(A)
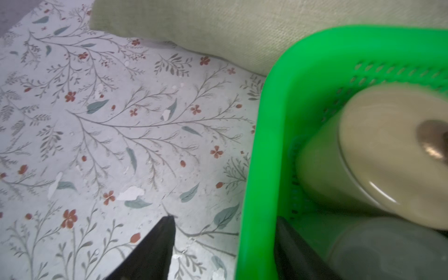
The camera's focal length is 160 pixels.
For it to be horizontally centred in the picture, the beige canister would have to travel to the left.
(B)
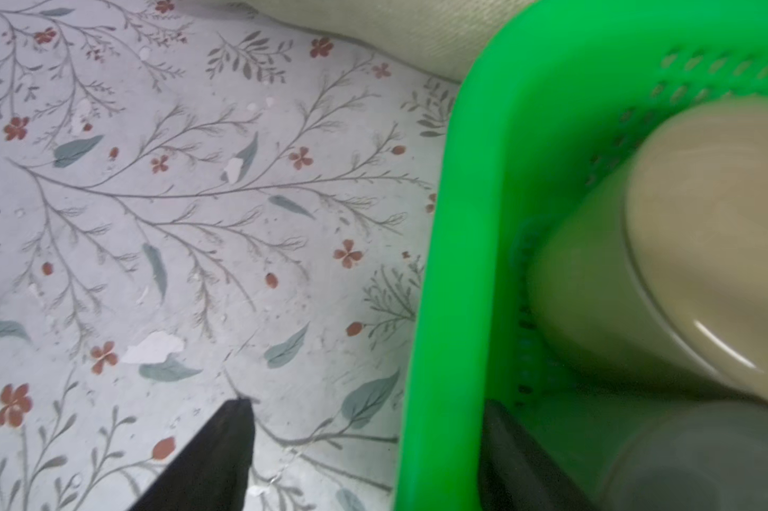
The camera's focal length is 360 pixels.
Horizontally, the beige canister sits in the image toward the right.
